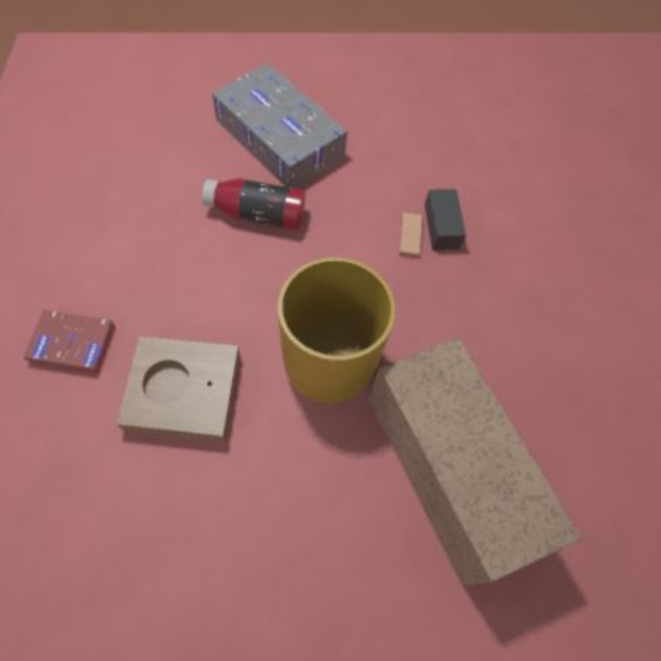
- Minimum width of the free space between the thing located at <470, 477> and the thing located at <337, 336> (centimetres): 0.7
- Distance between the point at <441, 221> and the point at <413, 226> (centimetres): 3.3
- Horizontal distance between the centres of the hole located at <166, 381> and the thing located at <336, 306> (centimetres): 15.8
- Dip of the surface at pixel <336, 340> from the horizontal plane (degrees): 0
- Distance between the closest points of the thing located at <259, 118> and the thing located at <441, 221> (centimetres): 11.5
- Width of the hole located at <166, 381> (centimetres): 4.5
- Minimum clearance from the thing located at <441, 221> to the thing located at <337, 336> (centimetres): 13.0
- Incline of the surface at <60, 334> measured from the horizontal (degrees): 0
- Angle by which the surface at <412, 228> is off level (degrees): 0
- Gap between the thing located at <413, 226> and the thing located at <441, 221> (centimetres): 0.6
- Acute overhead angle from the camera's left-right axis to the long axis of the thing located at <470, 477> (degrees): 66
